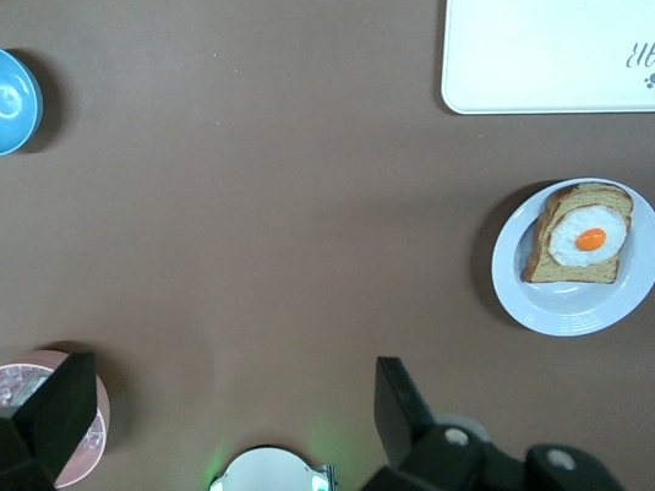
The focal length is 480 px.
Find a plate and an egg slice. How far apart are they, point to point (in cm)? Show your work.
Plate: pixel (566, 307), depth ~ 64.6 cm
Egg slice: pixel (588, 236), depth ~ 59.5 cm
Difference across the image ~ 10.1 cm
Depth difference = 64.6 - 59.5 = 5.1 cm
Distance = sqrt(difference across the image**2 + depth difference**2) = sqrt(10.1**2 + 5.1**2) = 11.3 cm
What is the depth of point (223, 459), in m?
0.742
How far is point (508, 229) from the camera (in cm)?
61.4
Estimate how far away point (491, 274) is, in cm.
66.2
